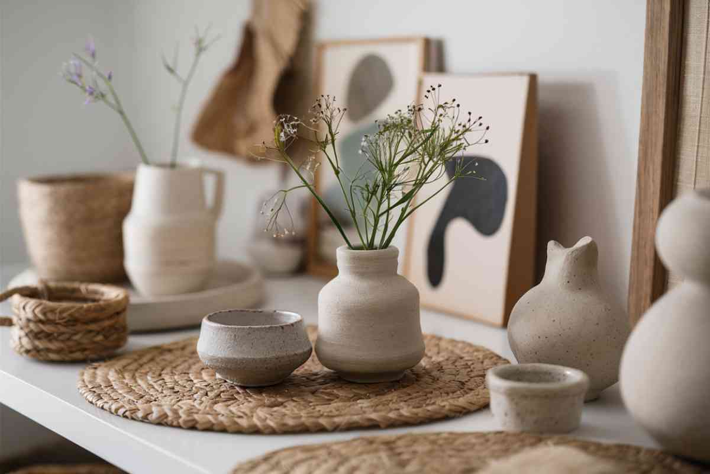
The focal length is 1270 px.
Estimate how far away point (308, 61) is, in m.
1.626
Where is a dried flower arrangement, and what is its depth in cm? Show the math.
Position in the image: (384, 159)
Opposite edges: (265, 204), (484, 138)
Span in the image = √((484 - 265)² + (204 - 138)²) = 229 px
Real span ≈ 21.2 cm
Distance = focal length · real span / span in the image = 1270 · 21.2 / 229 = 117.6 cm
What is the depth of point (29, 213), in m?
1.462
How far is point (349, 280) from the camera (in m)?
1.098
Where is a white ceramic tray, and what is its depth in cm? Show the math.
Position in the image: (187, 305)
Opposite edges: (10, 285), (262, 294)
Span in the image = √((262 - 10)² + (294 - 285)²) = 252 px
Real span ≈ 27.1 cm
Distance = focal length · real span / span in the image = 1270 · 27.1 / 252 = 136.6 cm
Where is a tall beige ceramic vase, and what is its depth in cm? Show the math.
Position in the image: (369, 318)
Opposite edges: (365, 250), (372, 381)
Span in the image = √((372 - 365)² + (381 - 250)²) = 131 px
Real span ≈ 11.2 cm
Distance = focal length · real span / span in the image = 1270 · 11.2 / 131 = 108.6 cm
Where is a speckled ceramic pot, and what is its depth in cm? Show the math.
Position in the image: (570, 317)
Opposite edges: (551, 241), (590, 399)
Span in the image = √((590 - 551)² + (399 - 241)²) = 163 px
Real span ≈ 13.5 cm
Distance = focal length · real span / span in the image = 1270 · 13.5 / 163 = 105.2 cm
